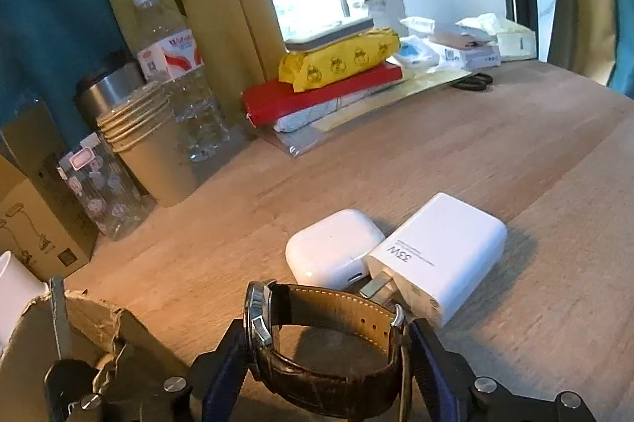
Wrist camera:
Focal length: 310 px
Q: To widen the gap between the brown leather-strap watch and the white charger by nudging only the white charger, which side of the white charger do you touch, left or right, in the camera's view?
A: left
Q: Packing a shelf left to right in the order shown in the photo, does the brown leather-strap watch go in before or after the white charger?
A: before
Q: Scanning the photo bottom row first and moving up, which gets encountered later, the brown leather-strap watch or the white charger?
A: the white charger
